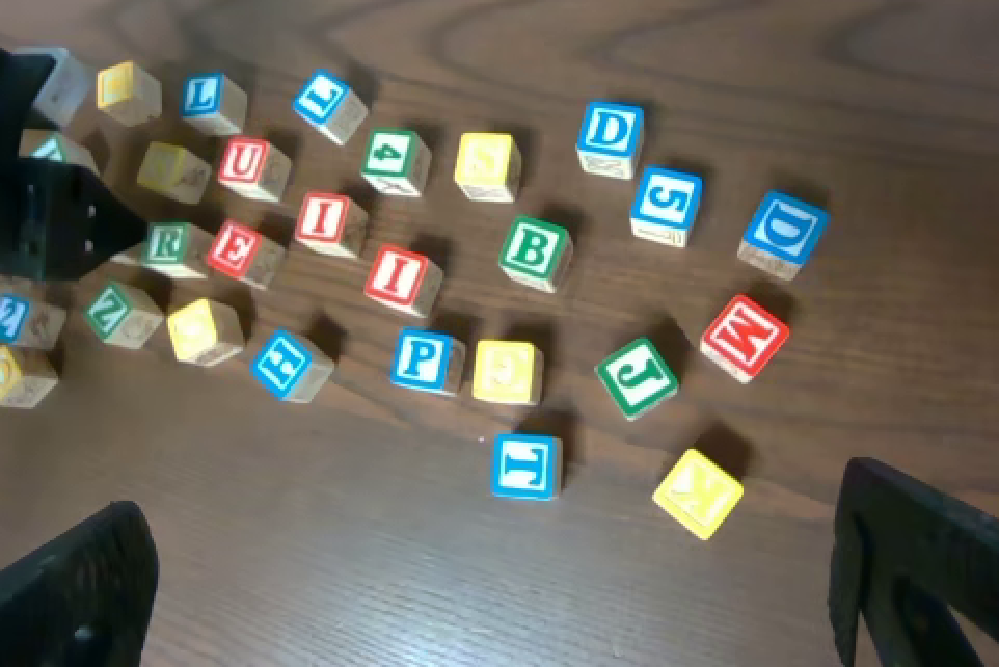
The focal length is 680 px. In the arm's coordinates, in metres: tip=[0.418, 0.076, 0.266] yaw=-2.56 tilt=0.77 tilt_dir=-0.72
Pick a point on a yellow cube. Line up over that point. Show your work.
Yellow cube: pixel (700, 491)
Going straight down, the gripper lands at: (607, 511)
Gap right in the picture ~ 0.044 m
Gap up in the picture ~ 0.009 m
Picture right, in the arm's axes = (cos(yaw), sin(yaw)) = (cos(-2.56), sin(-2.56)) = (-0.836, -0.549)
Picture up, in the arm's axes = (-sin(yaw), cos(yaw)) = (0.549, -0.836)
Move = gap right * picture right + gap up * picture up = 0.044 * (-0.836, -0.549) + 0.009 * (0.549, -0.836) = (-0.032, -0.032) m
Goal = tip + move = (0.418, 0.076) + (-0.032, -0.032) = (0.386, 0.044) m
Distance to move = sqrt((-0.032)**2 + (-0.032)**2) = 0.045 m
Lined up before the move (within 0.02 m)? 0.045 >= 0.02, so no
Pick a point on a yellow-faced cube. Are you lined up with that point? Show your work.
Yellow-faced cube: pixel (507, 362)
Going straight down, the gripper lands at: (607, 511)
Gap right in the picture ~ -0.045 m
Gap up in the picture ~ 0.074 m
Picture right, in the arm's axes = (cos(yaw), sin(yaw)) = (cos(-2.56), sin(-2.56)) = (-0.836, -0.549)
Picture up, in the arm's axes = (-sin(yaw), cos(yaw)) = (0.549, -0.836)
Move = gap right * picture right + gap up * picture up = -0.045 * (-0.836, -0.549) + 0.074 * (0.549, -0.836) = (0.078, -0.037) m
Goal = tip + move = (0.418, 0.076) + (0.078, -0.037) = (0.496, 0.039) m
Distance to move = sqrt(0.078**2 + (-0.037)**2) = 0.086 m
Lined up (within 0.02 m)? 0.086 >= 0.02, so no
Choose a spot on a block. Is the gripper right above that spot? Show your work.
Block: pixel (790, 223)
Going straight down, the gripper lands at: (607, 511)
Gap right in the picture ~ 0.096 m
Gap up in the picture ~ 0.134 m
Picture right, in the arm's axes = (cos(yaw), sin(yaw)) = (cos(-2.56), sin(-2.56)) = (-0.836, -0.549)
Picture up, in the arm's axes = (-sin(yaw), cos(yaw)) = (0.549, -0.836)
Move = gap right * picture right + gap up * picture up = 0.096 * (-0.836, -0.549) + 0.134 * (0.549, -0.836) = (-0.007, -0.165) m
Goal = tip + move = (0.418, 0.076) + (-0.007, -0.165) = (0.411, -0.089) m
Distance to move = sqrt((-0.007)**2 + (-0.165)**2) = 0.165 m
Lined up (within 0.02 m)? 0.165 >= 0.02, so no
